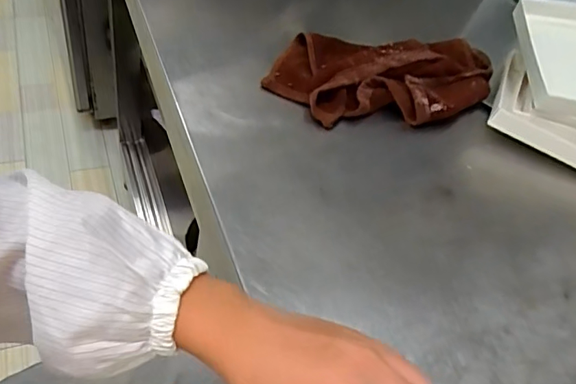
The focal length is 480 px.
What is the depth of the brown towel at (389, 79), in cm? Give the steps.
Opposite edges: (260, 81), (490, 88)
True size ~ 26.0 cm
Size in pixels = sqrt((490 - 260)**2 + (88 - 81)**2) = 230 px
Distance from the camera = focal length * true size / size in pixels = 480 * 26.0 / 230 = 54.3 cm
